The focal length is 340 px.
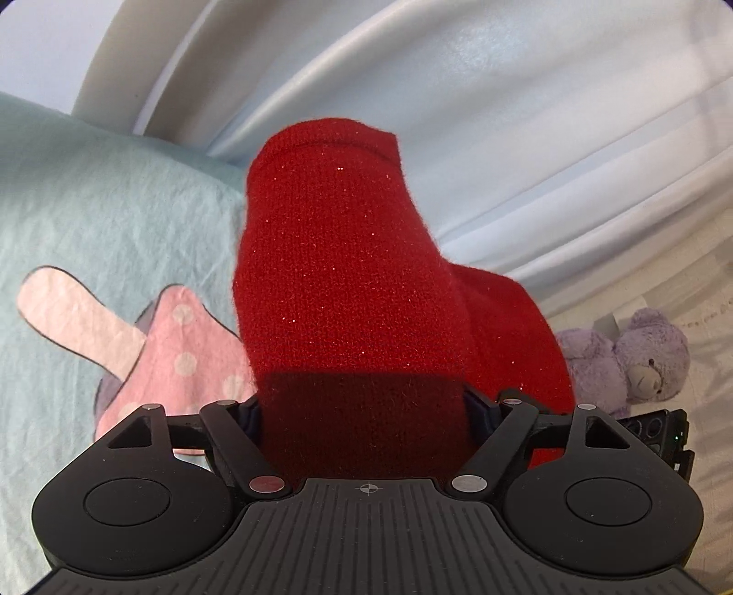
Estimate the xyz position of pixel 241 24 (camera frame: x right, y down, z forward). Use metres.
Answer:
(-0.097, -0.218, 0.185)

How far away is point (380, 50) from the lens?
228 mm

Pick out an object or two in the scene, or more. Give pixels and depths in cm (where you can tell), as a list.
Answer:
- small red knit garment (348, 284)
- light blue bed sheet (92, 220): 15.1 cm
- purple teddy bear (628, 362): 45.0 cm

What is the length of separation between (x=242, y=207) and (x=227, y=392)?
144 mm

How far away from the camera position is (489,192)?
423mm

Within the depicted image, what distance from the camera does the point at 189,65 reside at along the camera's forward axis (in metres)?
0.204

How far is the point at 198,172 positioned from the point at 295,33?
137 millimetres

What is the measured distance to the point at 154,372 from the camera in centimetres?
15.1

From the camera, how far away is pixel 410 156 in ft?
1.183

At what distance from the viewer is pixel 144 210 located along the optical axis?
0.182 meters

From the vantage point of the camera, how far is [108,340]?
138mm

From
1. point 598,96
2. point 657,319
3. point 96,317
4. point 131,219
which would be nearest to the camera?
point 96,317

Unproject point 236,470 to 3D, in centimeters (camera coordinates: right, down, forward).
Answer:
(-2.8, 3.6, 6.5)

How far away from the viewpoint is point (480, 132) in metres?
0.333

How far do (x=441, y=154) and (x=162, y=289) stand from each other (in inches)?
12.74

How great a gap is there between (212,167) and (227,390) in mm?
195

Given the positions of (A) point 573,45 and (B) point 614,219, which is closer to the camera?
(A) point 573,45

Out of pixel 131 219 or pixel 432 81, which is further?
pixel 432 81
